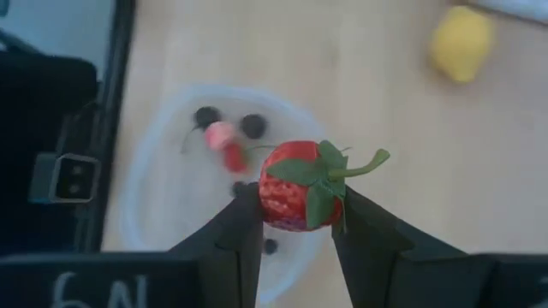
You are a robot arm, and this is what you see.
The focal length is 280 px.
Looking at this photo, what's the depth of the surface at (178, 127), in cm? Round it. It's roughly 29 cm from the lens.
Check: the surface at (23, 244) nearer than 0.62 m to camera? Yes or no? yes
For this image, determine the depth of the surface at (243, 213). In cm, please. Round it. Estimated at 8 cm.
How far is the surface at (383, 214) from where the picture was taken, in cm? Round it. About 8 cm.
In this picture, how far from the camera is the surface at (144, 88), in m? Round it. I'd say 0.31 m.
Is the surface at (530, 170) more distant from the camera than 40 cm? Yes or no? no
